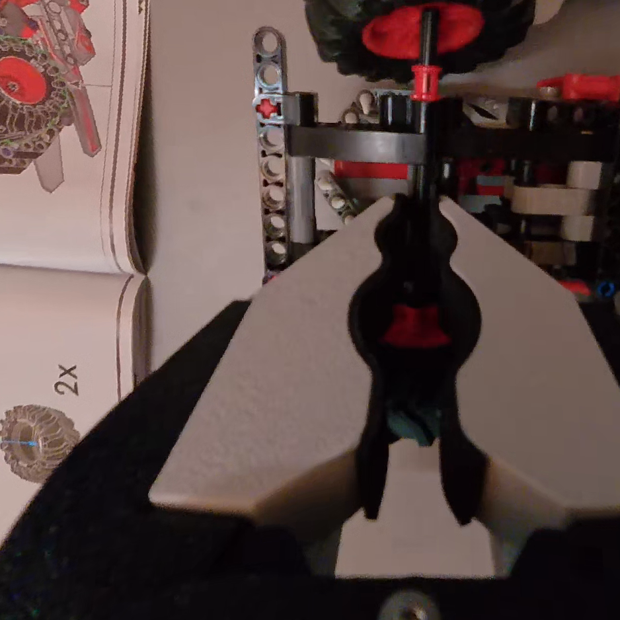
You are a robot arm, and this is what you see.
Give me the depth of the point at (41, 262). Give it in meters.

0.239 meters

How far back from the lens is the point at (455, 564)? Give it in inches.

10.3 inches

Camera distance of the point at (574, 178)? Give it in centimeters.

13.8 centimeters

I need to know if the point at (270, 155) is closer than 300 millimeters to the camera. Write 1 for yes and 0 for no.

1

